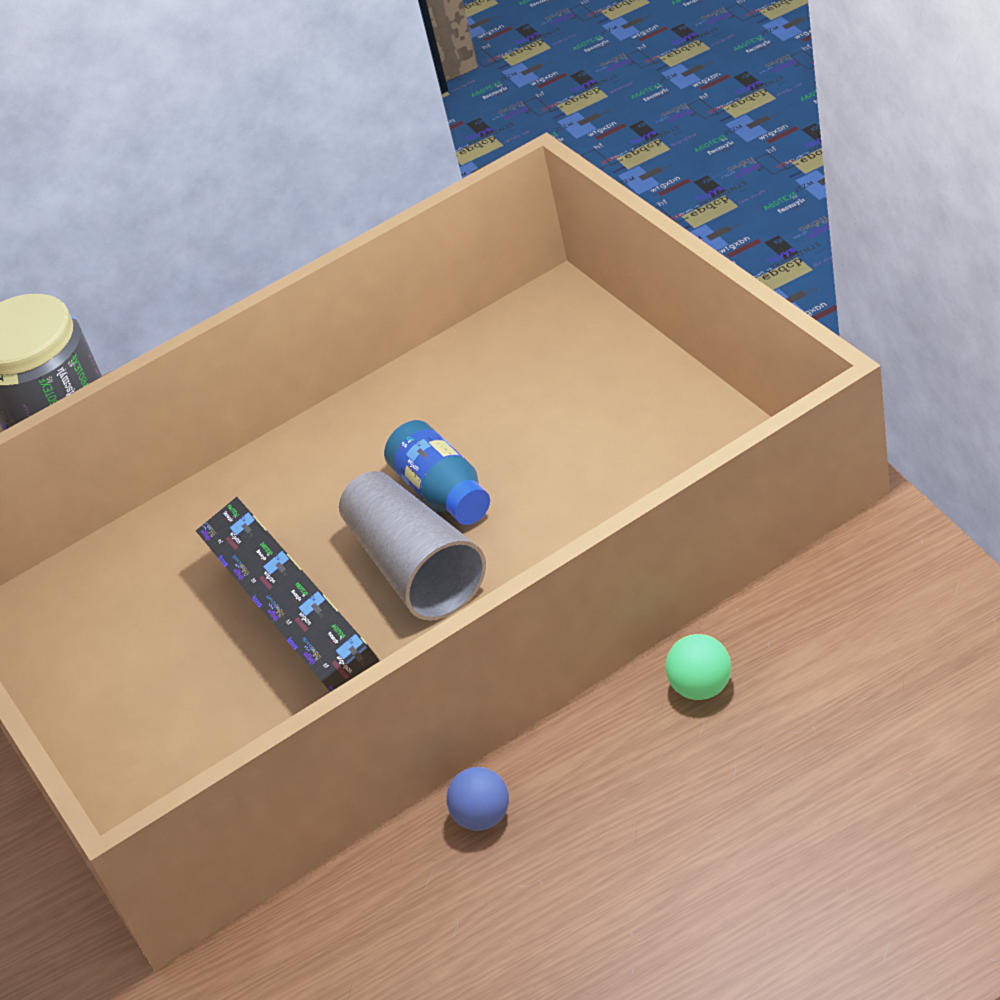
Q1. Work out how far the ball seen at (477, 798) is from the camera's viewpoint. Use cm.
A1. 123

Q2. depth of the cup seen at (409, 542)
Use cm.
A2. 136

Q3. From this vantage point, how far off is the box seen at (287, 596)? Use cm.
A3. 137

